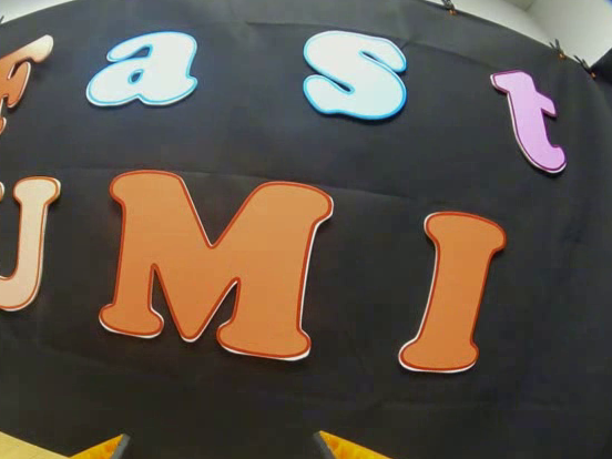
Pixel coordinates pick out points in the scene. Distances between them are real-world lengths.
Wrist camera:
How far is it from the spot at pixel (167,118) over to the spot at pixel (421,457)?
88.3 cm
how far between the spot at pixel (388,308) and the spot at pixel (296,377)
19.6 cm
What's the z-distance of the spot at pixel (473,337) from the camera?
57.2 cm
